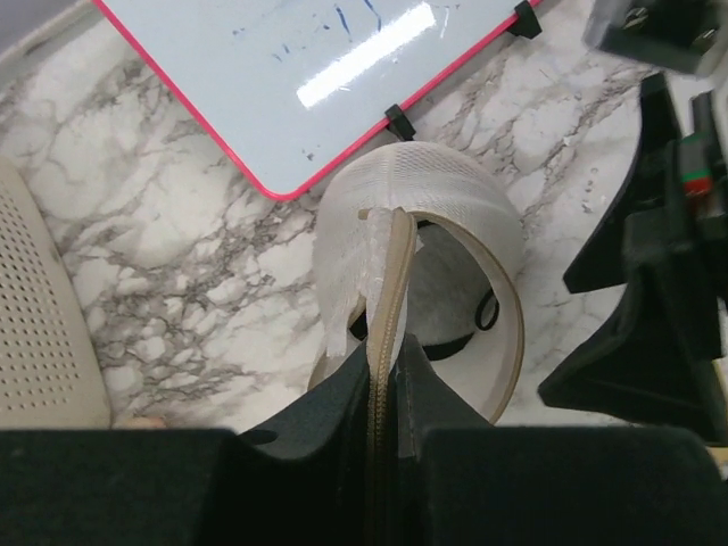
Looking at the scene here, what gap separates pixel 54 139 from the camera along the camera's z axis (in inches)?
21.79

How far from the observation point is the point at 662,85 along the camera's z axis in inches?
7.63

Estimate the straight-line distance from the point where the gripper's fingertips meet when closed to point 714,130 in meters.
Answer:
0.13

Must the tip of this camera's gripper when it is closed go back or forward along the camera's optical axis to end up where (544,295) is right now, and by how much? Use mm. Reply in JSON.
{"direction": "forward", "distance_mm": 270}

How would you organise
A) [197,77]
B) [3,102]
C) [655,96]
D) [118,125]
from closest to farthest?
[655,96]
[197,77]
[118,125]
[3,102]

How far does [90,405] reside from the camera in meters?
0.47

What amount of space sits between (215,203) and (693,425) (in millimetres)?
441

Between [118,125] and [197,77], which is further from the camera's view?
[118,125]

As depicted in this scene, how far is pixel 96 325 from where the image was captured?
1.681 feet

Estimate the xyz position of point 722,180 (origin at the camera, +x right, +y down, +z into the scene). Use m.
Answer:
(0.113, -0.029, 0.144)

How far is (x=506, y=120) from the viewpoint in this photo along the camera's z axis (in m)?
0.45

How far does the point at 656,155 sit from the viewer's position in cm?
20.8

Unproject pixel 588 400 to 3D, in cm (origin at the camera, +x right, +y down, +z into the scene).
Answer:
(9.9, 5.7, 20.8)

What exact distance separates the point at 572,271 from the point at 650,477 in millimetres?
259

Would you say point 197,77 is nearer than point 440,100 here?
Yes

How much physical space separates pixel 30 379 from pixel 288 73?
32.2 cm

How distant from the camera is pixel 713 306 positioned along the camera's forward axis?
0.14 metres

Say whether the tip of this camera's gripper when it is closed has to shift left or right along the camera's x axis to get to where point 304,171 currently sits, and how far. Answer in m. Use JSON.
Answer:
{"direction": "left", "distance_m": 0.058}

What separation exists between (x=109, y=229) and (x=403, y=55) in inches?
13.32

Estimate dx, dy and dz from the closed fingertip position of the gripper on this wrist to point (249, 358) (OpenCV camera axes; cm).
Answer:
(-11.3, 6.0, 32.3)

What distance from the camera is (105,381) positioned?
0.50 m

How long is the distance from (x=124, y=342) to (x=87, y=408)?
0.07m

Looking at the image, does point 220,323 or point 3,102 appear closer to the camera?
point 220,323

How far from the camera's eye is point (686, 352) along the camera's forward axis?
0.519 feet

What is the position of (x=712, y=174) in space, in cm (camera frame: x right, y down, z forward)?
(11.0, -3.1, 14.5)

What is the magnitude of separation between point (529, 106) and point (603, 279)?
0.792 ft

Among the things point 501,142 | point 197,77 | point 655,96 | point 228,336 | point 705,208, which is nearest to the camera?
point 705,208
